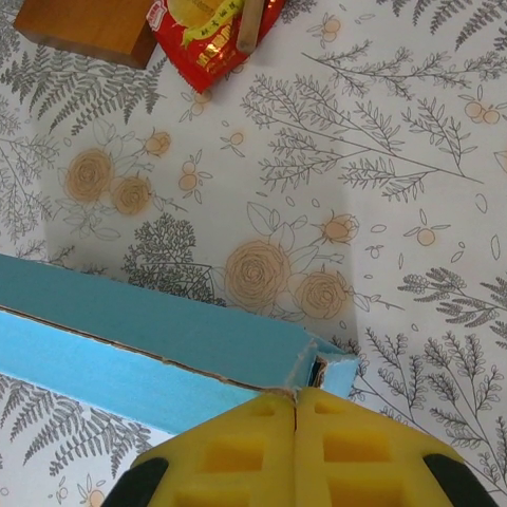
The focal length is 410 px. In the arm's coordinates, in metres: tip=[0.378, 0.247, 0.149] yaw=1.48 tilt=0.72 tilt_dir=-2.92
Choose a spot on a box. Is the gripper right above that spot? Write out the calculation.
Box: at (165, 361)
Where the gripper would land: (357, 377)
Error right in the image ≈ -0.027 m
Error up in the image ≈ 0.012 m
Image right, in the arm's axes = (cos(yaw), sin(yaw)) = (cos(1.48), sin(1.48)) = (0.091, 0.996)
Image up, in the arm's axes = (-sin(yaw), cos(yaw)) = (-0.996, 0.091)
Move = error right × image right + error up × image up = -0.027 × (0.091, 0.996) + 0.012 × (-0.996, 0.091) = (-0.014, -0.026) m
Target = tip + move = (0.378, 0.247) + (-0.014, -0.026) = (0.364, 0.221) m
Length of the move = √((-0.014)² + (-0.026)²) = 0.030 m
Lined up (within 0.02 m)? 0.030 ≥ 0.02, so no
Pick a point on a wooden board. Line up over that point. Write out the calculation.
Wooden board: at (109, 31)
Where the gripper would land: (357, 377)
Error right in the image ≈ -0.157 m
Error up in the image ≈ 0.236 m
Image right, in the arm's axes = (cos(yaw), sin(yaw)) = (cos(1.48), sin(1.48)) = (0.091, 0.996)
Image up, in the arm's axes = (-sin(yaw), cos(yaw)) = (-0.996, 0.091)
Move = error right × image right + error up × image up = -0.157 × (0.091, 0.996) + 0.236 × (-0.996, 0.091) = (-0.249, -0.135) m
Target = tip + move = (0.378, 0.247) + (-0.249, -0.135) = (0.129, 0.112) m
Length of the move = √((-0.249)² + (-0.135)²) = 0.283 m
Already lined up (within 0.02 m)? 0.283 ≥ 0.02, so no
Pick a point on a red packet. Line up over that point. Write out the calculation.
Red packet: at (195, 31)
Where the gripper would land: (357, 377)
Error right in the image ≈ -0.087 m
Error up in the image ≈ 0.214 m
Image right, in the arm's axes = (cos(yaw), sin(yaw)) = (cos(1.48), sin(1.48)) = (0.091, 0.996)
Image up, in the arm's axes = (-sin(yaw), cos(yaw)) = (-0.996, 0.091)
Move = error right × image right + error up × image up = -0.087 × (0.091, 0.996) + 0.214 × (-0.996, 0.091) = (-0.221, -0.067) m
Target = tip + move = (0.378, 0.247) + (-0.221, -0.067) = (0.157, 0.180) m
Length of the move = √((-0.221)² + (-0.067)²) = 0.231 m
Already lined up (within 0.02 m)? 0.231 ≥ 0.02, so no
